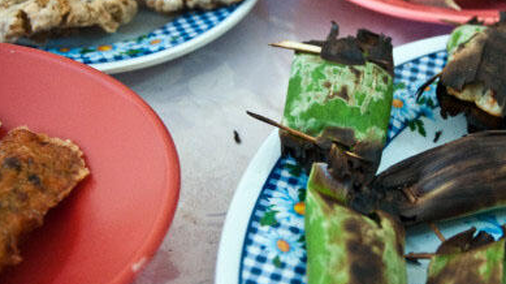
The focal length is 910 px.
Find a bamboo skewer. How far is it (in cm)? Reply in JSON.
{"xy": [297, 133], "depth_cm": 35.7}
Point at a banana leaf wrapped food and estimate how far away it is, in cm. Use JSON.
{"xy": [487, 175], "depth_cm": 35.2}
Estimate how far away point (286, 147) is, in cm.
36.4
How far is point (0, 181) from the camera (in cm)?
33.1
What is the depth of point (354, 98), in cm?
36.9
